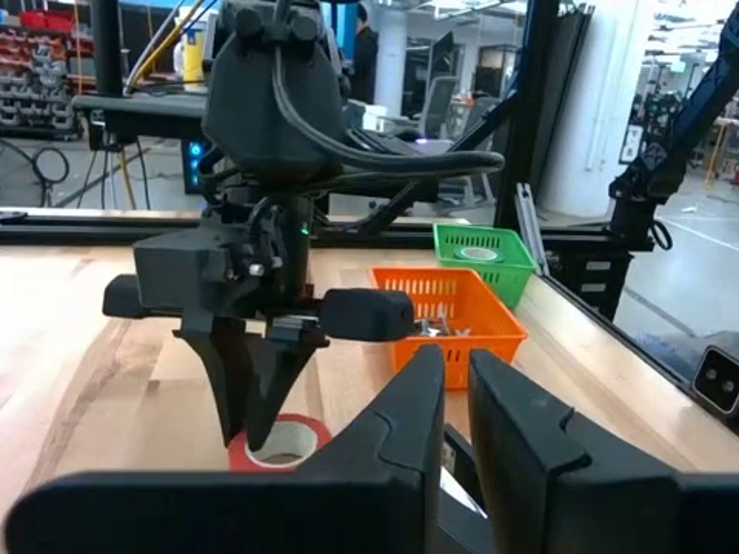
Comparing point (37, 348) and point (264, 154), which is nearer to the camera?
point (264, 154)

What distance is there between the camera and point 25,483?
0.980 feet

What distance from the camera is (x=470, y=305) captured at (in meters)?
0.51

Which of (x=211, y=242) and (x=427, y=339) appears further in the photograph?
(x=427, y=339)

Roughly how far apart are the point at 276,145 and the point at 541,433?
0.19 m

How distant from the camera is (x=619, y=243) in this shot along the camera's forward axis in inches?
31.61

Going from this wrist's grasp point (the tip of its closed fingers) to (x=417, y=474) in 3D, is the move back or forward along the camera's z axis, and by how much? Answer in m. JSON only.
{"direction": "back", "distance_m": 0.051}

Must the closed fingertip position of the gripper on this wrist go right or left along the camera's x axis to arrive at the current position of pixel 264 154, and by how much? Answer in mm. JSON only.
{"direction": "left", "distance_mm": 66}

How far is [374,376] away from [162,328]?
0.20m

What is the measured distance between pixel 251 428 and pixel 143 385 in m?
0.14

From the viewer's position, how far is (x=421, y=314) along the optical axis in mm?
523

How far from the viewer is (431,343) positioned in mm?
376

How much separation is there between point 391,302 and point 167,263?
116 mm

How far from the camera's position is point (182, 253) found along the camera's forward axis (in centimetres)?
25.7

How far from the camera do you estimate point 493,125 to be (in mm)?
723

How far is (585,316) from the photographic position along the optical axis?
567mm

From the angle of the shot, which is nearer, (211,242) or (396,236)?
(211,242)

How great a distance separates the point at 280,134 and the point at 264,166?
17mm

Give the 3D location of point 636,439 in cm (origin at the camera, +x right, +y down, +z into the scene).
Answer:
(20.3, 12.3, 35.9)

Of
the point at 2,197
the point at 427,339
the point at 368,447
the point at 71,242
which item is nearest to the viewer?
the point at 368,447

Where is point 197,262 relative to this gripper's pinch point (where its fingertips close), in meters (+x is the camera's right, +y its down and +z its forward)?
(-0.104, -0.027, 0.147)

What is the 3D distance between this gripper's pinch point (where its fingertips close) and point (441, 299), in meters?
0.42

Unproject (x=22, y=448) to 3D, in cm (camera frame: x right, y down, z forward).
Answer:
(-21.4, 10.7, 32.4)

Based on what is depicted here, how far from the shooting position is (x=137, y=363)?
41.8 cm

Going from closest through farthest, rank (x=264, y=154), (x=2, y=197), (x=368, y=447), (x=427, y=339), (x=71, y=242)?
1. (x=368, y=447)
2. (x=264, y=154)
3. (x=427, y=339)
4. (x=71, y=242)
5. (x=2, y=197)

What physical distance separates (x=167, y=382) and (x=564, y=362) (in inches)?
13.76

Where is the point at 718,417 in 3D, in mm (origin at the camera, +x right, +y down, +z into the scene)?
(288, 116, 384)
